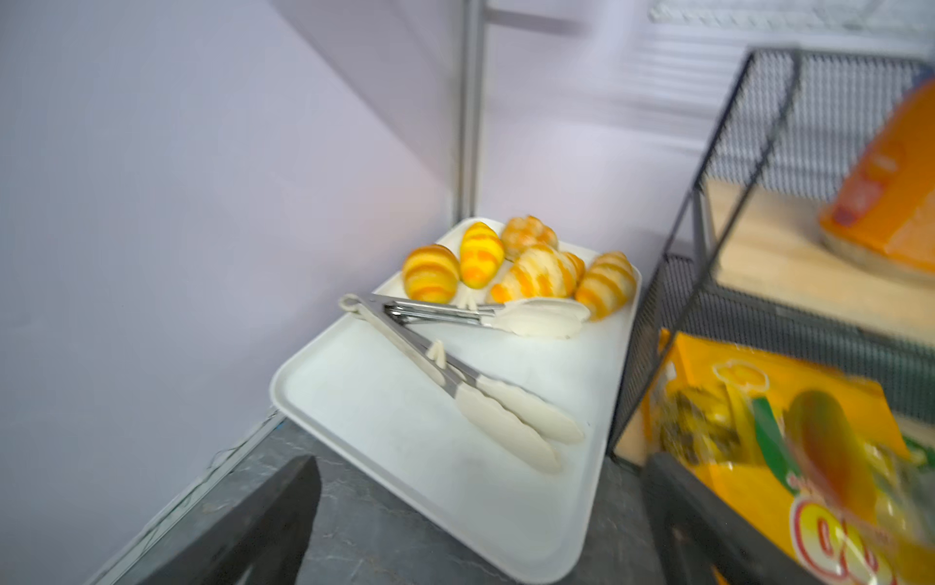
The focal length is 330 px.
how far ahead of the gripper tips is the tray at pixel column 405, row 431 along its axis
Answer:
Roughly 12.5 cm
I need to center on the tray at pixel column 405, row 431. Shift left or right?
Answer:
Left
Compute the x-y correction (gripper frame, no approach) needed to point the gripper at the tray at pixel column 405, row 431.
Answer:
Left 5.1 cm / down 12.5 cm
